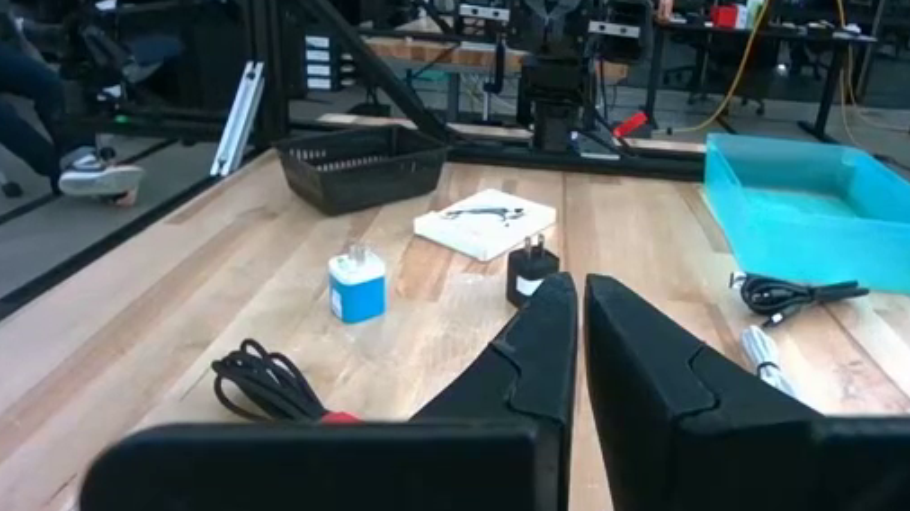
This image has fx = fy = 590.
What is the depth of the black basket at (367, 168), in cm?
60.1
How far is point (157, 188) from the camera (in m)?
2.431
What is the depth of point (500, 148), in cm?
75.9
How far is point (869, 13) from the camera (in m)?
3.830
